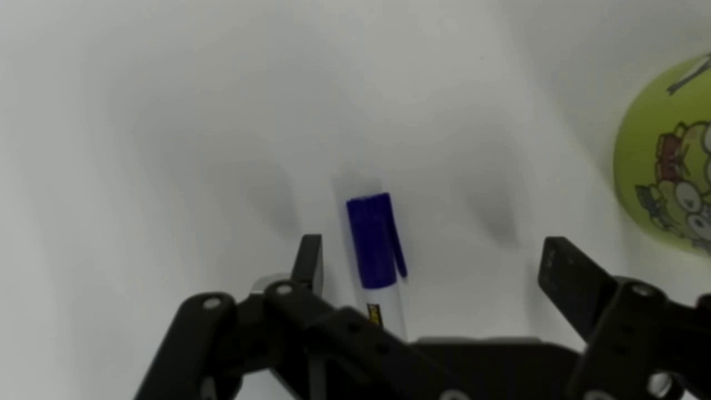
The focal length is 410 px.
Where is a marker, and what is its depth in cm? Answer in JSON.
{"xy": [376, 242], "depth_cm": 16.5}
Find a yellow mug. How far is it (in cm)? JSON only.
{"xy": [662, 148], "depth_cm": 14.4}
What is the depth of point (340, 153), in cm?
17.6
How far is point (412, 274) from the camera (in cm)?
18.1
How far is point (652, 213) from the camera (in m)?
0.158
